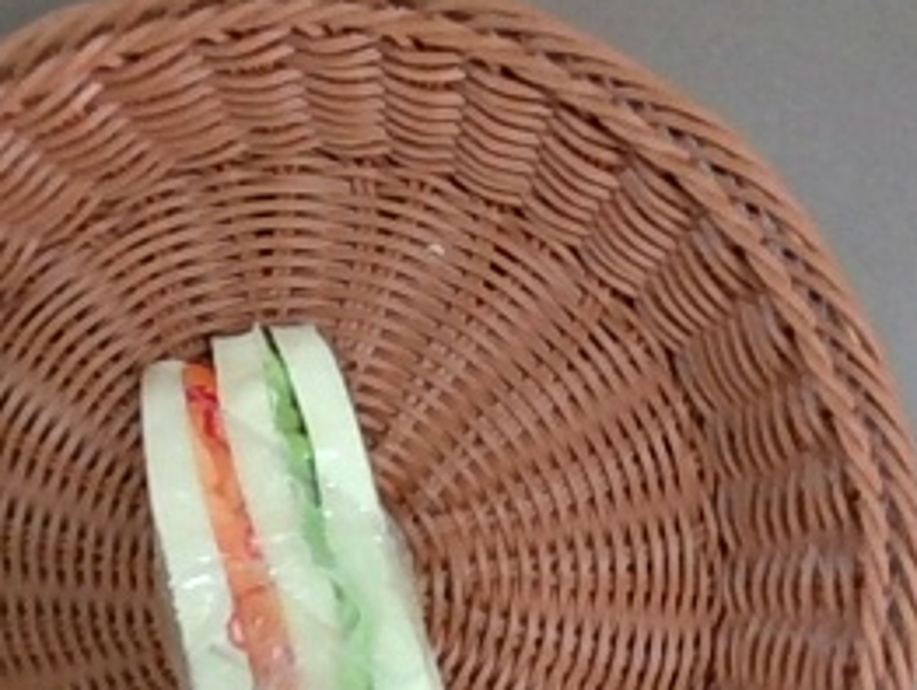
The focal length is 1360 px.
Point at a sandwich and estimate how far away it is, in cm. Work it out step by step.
Position in the image: (313, 688)
Opposite edges: (186, 684), (420, 625)
Apparent size = √((420 - 186)² + (684 - 625)²) = 241 px
Physical size ≈ 5.0 cm
Distance from the camera = focal length · physical size / apparent size = 1360 · 5.0 / 241 = 28.2 cm
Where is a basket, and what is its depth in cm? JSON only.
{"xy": [617, 366], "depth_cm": 34.6}
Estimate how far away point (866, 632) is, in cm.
31.0
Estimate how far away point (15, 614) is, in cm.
36.3
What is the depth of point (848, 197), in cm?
35.1
